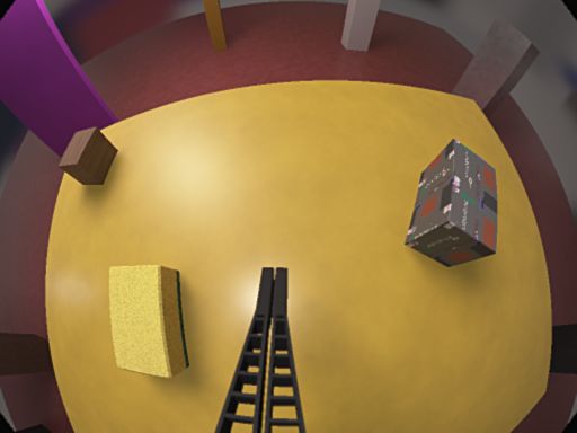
Question: The block at (88, 157): nearer than 10 cm to the end effector's fingertips?
a: Yes
b: No
Answer: b: No

Question: What is the depth value of the spot at pixel (85, 250)?
a: 11 cm
b: 31 cm
c: 18 cm
d: 51 cm
Answer: c: 18 cm

Question: left or right of the gripper, the sponge at (148, 320)?
a: left
b: right
Answer: a: left

Question: you're the gripper. is the box at (455, 208) less than 30 cm from your fingertips?
a: No
b: Yes
Answer: b: Yes

